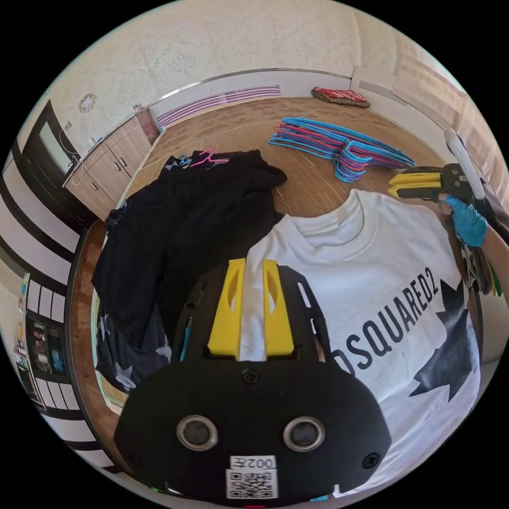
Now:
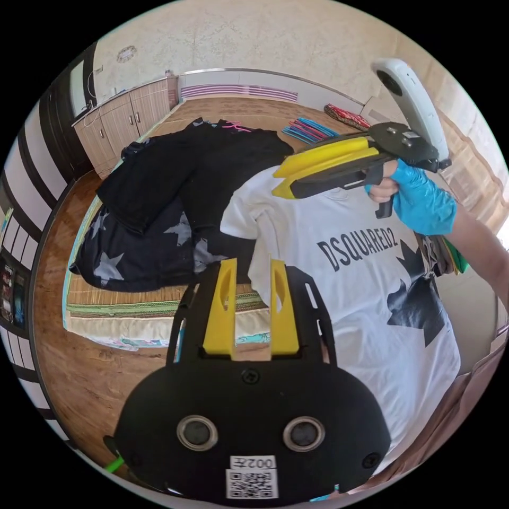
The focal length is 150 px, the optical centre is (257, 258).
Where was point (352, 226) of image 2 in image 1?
[382, 298]
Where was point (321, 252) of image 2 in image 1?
hidden
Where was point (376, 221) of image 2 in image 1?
[413, 265]
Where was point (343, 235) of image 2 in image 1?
[367, 323]
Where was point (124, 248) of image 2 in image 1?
[131, 360]
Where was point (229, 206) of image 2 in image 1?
hidden
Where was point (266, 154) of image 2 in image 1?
[248, 202]
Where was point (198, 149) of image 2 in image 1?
[167, 216]
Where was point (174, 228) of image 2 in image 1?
[162, 350]
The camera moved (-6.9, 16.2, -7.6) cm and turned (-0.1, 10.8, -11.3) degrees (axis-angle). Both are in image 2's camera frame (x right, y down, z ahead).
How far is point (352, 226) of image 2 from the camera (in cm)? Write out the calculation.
In image 1: (382, 298)
Lens distortion: too large to triangulate
Estimated depth ≈ 28.2 cm
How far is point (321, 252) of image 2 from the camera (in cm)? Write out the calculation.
In image 1: hidden, so can't triangulate
Estimated depth ≈ 23.6 cm
